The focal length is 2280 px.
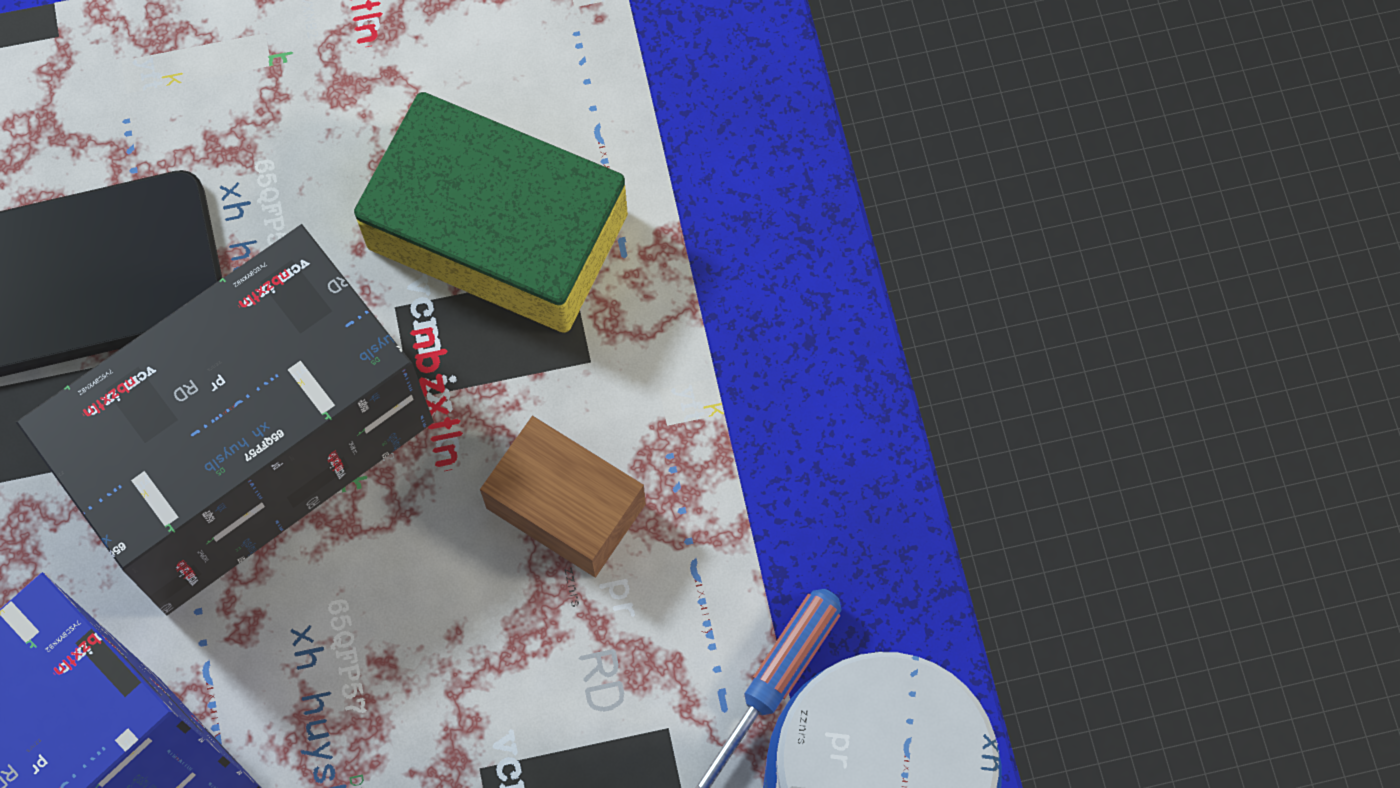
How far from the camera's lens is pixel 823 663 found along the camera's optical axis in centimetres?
88.2

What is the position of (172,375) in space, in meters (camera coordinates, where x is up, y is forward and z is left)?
(0.007, 0.846, 0.196)

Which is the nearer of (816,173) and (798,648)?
(798,648)

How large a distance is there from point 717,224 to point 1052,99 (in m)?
1.051

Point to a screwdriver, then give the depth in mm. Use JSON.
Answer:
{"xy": [781, 669], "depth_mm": 867}

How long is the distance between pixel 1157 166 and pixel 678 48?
102.6 centimetres

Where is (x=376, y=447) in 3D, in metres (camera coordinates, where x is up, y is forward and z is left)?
(-0.021, 0.893, 0.127)

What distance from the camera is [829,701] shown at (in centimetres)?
72.7

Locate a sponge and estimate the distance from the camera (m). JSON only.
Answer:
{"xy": [492, 211], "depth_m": 0.904}

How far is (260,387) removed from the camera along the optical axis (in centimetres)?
84.4

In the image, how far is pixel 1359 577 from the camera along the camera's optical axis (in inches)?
70.81

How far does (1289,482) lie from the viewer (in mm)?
1825

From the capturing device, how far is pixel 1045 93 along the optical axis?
193.8cm

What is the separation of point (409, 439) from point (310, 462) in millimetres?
60

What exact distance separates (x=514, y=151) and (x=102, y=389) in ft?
0.618

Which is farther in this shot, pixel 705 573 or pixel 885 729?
pixel 705 573

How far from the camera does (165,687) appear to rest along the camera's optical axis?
0.847 meters

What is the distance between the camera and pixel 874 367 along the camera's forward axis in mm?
922

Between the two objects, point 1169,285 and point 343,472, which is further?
point 1169,285
